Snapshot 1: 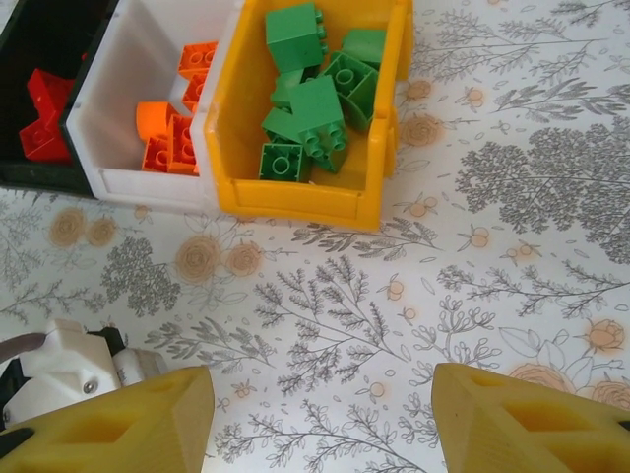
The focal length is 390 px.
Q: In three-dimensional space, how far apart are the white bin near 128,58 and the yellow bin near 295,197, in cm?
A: around 20.1 cm
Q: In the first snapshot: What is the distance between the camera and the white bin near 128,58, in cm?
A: around 32.5 cm
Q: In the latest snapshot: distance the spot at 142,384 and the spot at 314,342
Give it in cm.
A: around 20.1 cm
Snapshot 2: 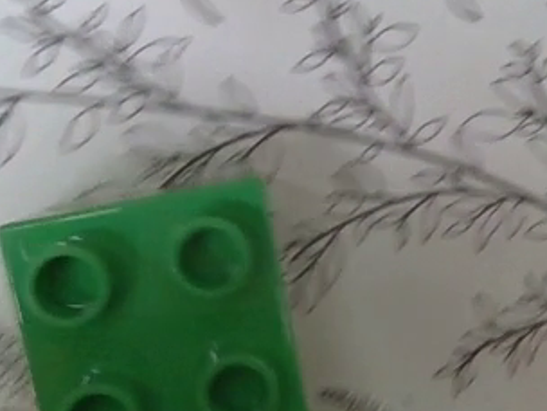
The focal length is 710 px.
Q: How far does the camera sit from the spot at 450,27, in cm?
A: around 10.1 cm
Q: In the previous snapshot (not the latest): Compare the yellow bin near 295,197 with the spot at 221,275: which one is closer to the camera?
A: the yellow bin near 295,197
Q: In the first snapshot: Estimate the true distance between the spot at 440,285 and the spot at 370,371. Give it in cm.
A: around 7.6 cm
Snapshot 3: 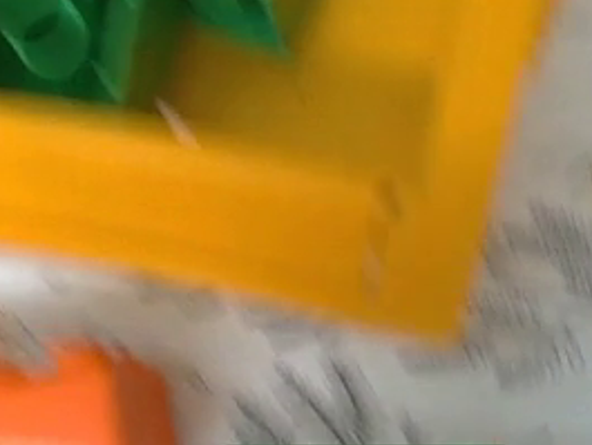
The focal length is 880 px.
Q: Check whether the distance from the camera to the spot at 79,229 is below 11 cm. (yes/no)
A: no
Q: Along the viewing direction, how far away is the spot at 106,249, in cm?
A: around 14.4 cm
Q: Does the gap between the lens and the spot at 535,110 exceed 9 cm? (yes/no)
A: yes
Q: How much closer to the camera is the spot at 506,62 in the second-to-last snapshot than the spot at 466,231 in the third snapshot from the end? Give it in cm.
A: 17.0 cm
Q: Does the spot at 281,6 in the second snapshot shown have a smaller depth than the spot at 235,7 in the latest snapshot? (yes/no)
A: yes
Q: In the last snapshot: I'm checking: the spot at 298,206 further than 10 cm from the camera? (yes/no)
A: yes
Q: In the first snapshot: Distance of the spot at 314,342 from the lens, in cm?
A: around 27.3 cm
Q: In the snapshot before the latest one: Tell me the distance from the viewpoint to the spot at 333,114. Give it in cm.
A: around 10.2 cm
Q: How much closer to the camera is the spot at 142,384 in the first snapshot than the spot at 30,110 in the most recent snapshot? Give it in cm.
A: 6.3 cm
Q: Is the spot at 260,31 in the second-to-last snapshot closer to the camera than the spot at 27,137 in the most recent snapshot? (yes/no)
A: yes
